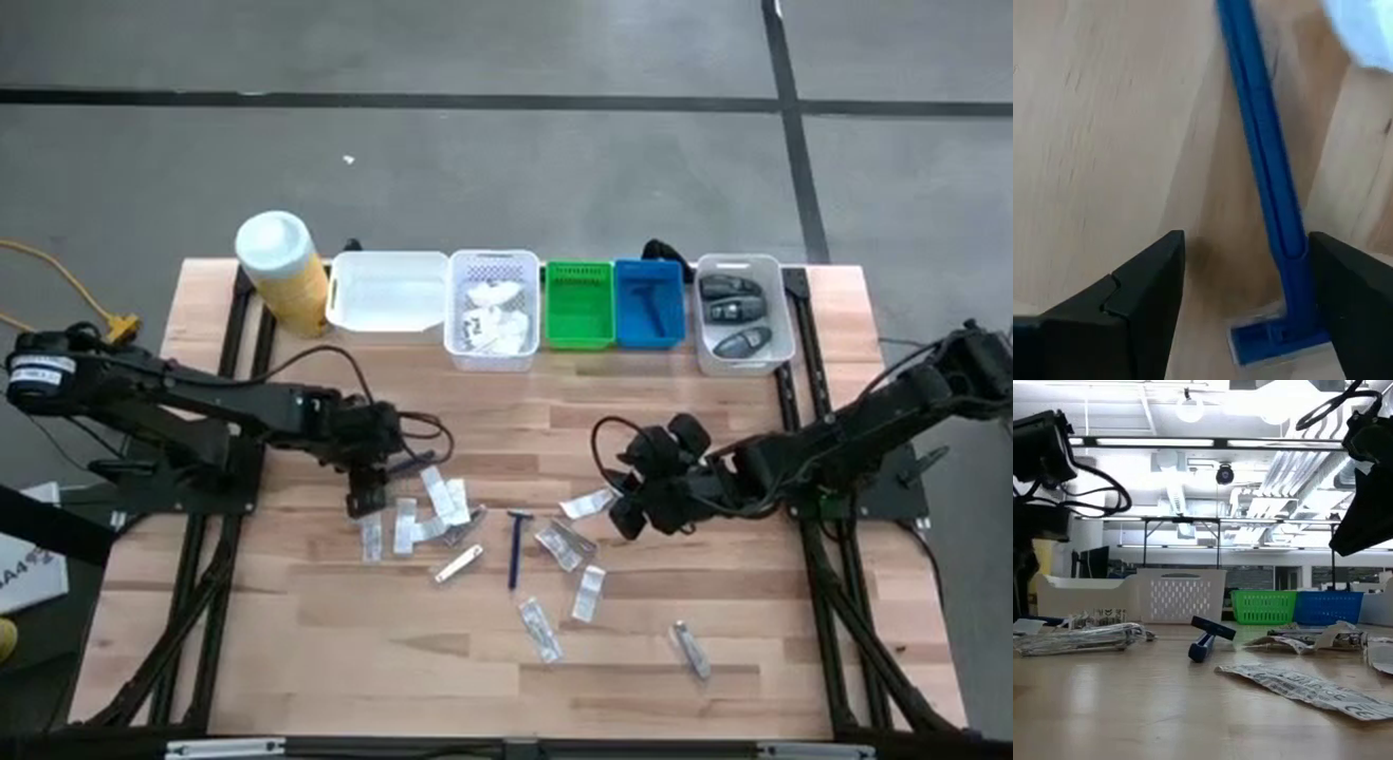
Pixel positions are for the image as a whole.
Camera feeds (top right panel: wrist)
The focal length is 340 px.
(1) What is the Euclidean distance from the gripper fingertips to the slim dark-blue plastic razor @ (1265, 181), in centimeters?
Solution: 2.4 cm.
